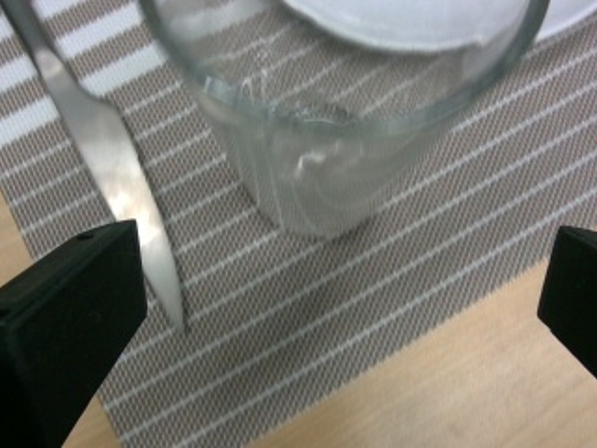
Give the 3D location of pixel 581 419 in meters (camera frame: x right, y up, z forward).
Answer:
(0.107, -0.074, 0.150)

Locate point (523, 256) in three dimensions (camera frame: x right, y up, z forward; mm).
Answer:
(90, -13, 160)

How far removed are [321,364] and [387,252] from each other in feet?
0.165

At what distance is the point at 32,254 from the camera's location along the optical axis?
6.38 inches

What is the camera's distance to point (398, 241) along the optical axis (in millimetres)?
162

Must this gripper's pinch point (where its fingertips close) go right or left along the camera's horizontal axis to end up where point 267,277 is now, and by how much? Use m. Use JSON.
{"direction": "left", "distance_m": 0.023}

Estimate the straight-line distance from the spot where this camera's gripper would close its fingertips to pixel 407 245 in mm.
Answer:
58

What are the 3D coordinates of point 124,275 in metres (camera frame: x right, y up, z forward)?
(-0.036, -0.011, 0.083)

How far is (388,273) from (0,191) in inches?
6.35

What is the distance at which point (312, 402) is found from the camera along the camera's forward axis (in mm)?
152

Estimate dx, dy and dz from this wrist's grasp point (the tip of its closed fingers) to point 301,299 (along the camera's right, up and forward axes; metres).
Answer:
(-0.010, -0.022, 0.045)

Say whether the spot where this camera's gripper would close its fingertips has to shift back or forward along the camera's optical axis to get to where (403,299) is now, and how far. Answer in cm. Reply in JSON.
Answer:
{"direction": "forward", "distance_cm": 4.5}

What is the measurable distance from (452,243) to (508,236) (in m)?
0.023

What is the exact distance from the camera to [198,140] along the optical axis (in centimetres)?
16.9

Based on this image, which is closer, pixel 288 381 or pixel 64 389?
pixel 64 389

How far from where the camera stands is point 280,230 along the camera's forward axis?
0.533ft

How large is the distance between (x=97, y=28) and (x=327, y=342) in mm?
166

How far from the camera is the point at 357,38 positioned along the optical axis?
0.532 feet

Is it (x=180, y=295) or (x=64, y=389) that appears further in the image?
(x=180, y=295)

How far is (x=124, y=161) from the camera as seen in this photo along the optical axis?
16.7 cm

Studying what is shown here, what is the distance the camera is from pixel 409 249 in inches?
6.35

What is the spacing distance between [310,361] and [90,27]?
0.171 m

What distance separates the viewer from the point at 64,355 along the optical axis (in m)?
0.065

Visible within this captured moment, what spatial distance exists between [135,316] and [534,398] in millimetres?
148

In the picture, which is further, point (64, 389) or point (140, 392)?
point (140, 392)
